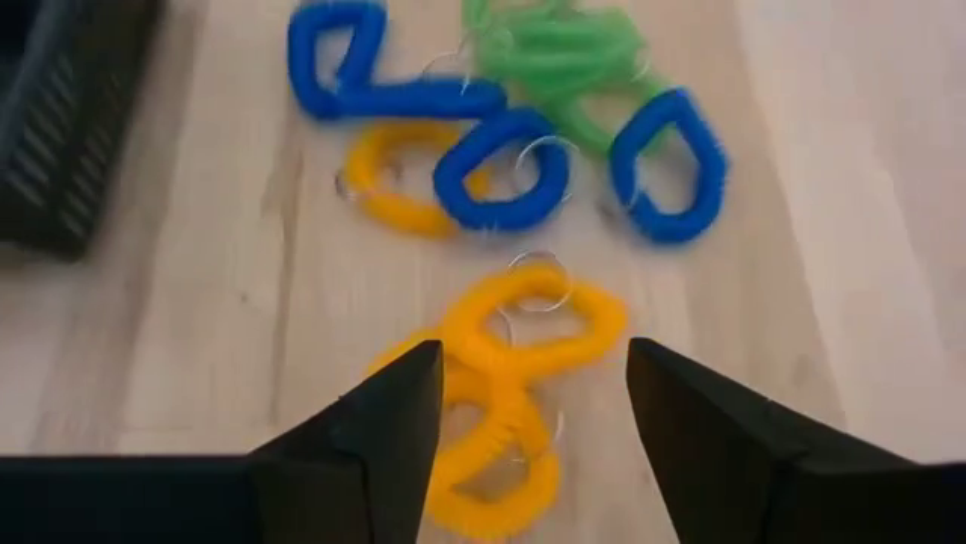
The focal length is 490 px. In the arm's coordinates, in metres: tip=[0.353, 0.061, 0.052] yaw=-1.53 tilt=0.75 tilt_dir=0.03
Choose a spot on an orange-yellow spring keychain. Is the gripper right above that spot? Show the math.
Orange-yellow spring keychain: pixel (491, 367)
Going straight down, the gripper lands at: (516, 389)
Gap right in the image ≈ -0.008 m
Gap up in the image ≈ 0.006 m
Image right, in the arm's axes = (cos(yaw), sin(yaw)) = (cos(-1.53), sin(-1.53)) = (0.041, -0.999)
Image up, in the arm's axes = (-sin(yaw), cos(yaw)) = (0.999, 0.041)
Move = gap right × image right + gap up × image up = -0.008 × (0.041, -0.999) + 0.006 × (0.999, 0.041) = (0.006, 0.008) m
New position = tip + move = (0.353, 0.061) + (0.006, 0.008) = (0.359, 0.069) m
Length of the move = √(0.006² + 0.008²) = 0.010 m
Lined up (within 0.02 m)? 0.010 < 0.02, so yes
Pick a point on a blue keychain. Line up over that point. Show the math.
Blue keychain: pixel (666, 227)
Going straight down, the gripper lands at: (516, 389)
Gap right in the image ≈ 0.055 m
Gap up in the image ≈ 0.059 m
Image right, in the arm's axes = (cos(yaw), sin(yaw)) = (cos(-1.53), sin(-1.53)) = (0.041, -0.999)
Image up, in the arm's axes = (-sin(yaw), cos(yaw)) = (0.999, 0.041)
Move = gap right × image right + gap up × image up = 0.055 × (0.041, -0.999) + 0.059 × (0.999, 0.041) = (0.061, -0.053) m
New position = tip + move = (0.353, 0.061) + (0.061, -0.053) = (0.414, 0.008) m
Length of the move = √(0.061² + (-0.053)²) = 0.081 m
Lined up before the move (within 0.02 m)? 0.081 ≥ 0.02, so no
